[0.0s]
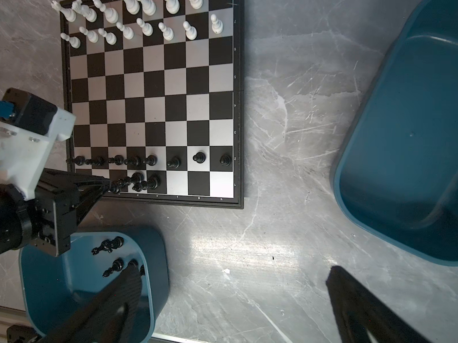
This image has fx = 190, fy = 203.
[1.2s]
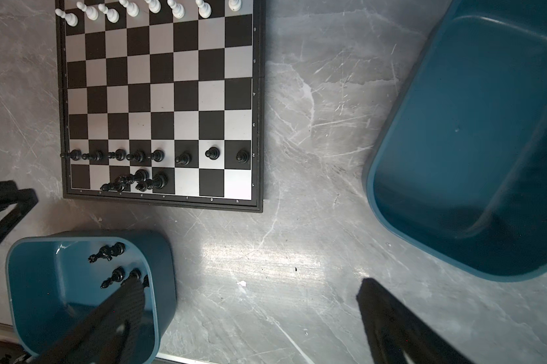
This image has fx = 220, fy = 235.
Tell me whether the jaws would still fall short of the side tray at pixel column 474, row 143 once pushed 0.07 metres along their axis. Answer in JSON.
{"answer": true}
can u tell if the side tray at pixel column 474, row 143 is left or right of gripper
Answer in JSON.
{"answer": "right"}
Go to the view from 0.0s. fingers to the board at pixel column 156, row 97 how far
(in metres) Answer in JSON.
{"answer_m": 0.280}
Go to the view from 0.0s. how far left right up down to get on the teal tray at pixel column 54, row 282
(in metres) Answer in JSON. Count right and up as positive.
{"right_m": -0.328, "up_m": -0.253}
